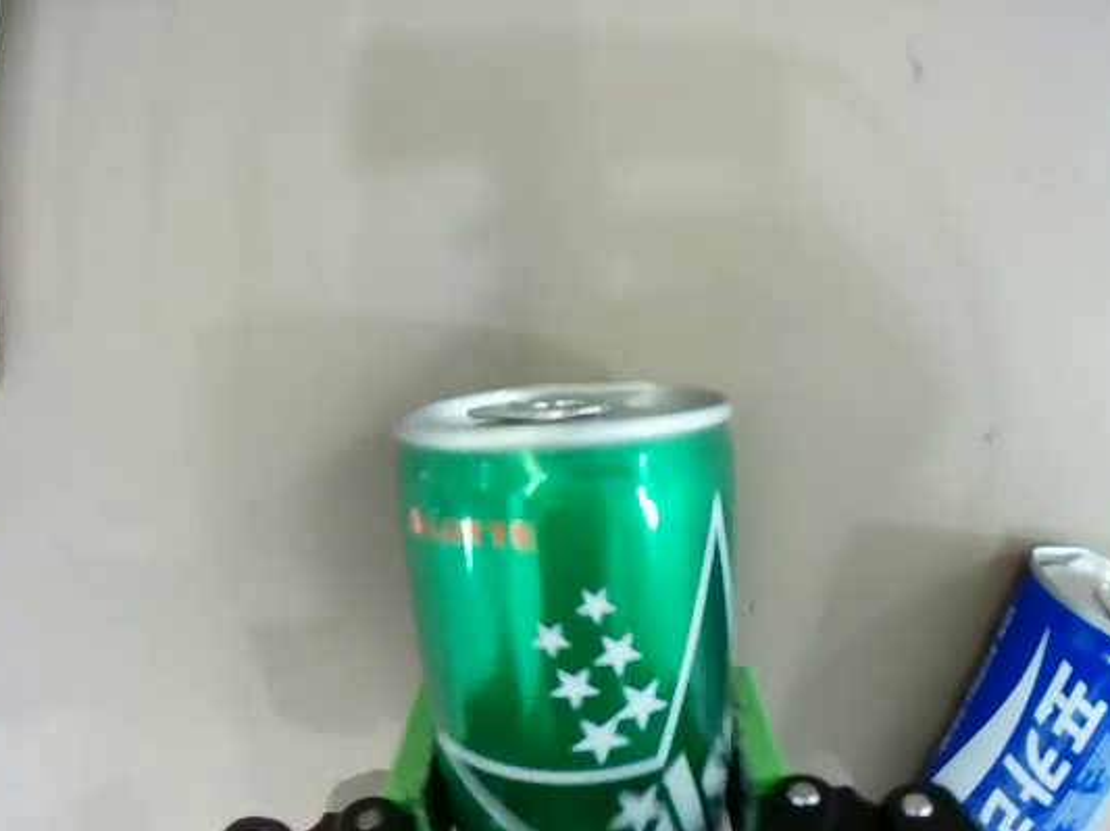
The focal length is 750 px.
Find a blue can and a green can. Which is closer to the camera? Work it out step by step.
Blue can: pixel (1033, 761), depth ≈ 14.5 cm
Green can: pixel (565, 667), depth ≈ 10.7 cm
Comparison: 10.7 < 14.5
Closer to the camera: green can
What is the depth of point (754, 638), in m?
0.167
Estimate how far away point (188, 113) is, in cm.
10.7
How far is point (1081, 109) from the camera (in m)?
0.122
